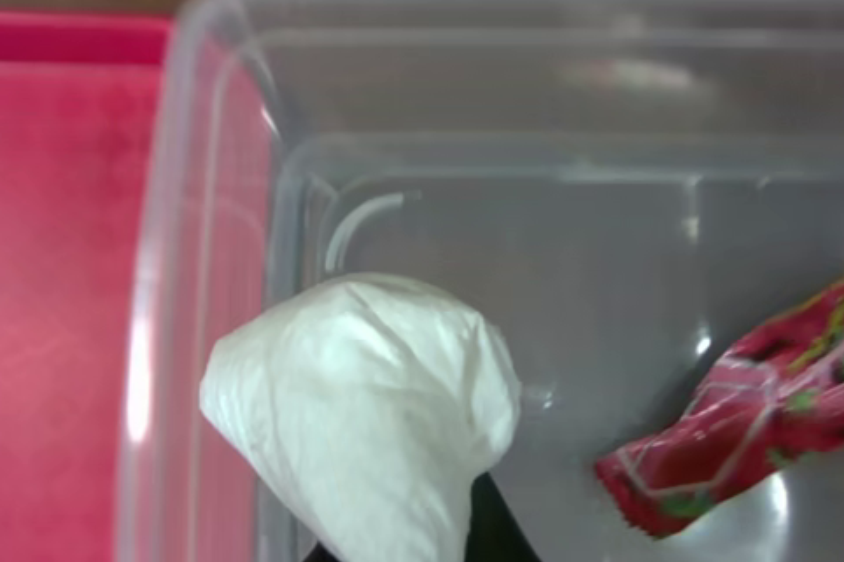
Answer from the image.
measured fingertip distance to the red tray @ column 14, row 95 ... 8.5 in
